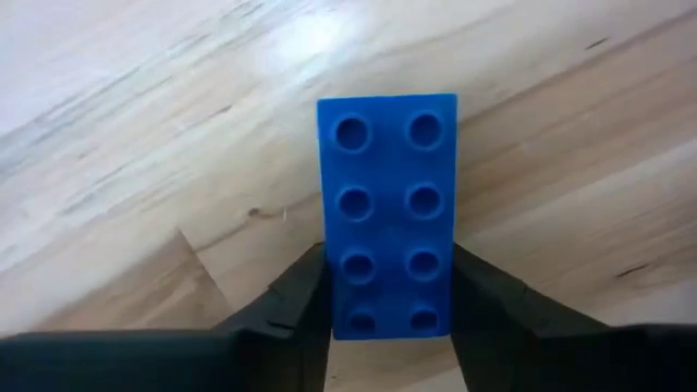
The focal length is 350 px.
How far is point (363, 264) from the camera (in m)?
0.09
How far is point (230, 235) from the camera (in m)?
0.11
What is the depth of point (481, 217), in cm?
10.5
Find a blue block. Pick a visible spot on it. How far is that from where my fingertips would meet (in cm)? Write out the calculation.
Where the fingertips would meet: at (384, 261), depth ≈ 11.0 cm
Blue block: at (388, 135), depth ≈ 8.2 cm
Ahead = object depth - fingertip depth = 8.2 - 11.0 = -2.8 cm
Right of the fingertips ≈ -0.2 cm
Down from the fingertips ≈ -3.4 cm
Distance = √(ahead² + right² + down²) = √((-2.8)² + (-0.2)² + (-3.4)²) = 4.4 cm
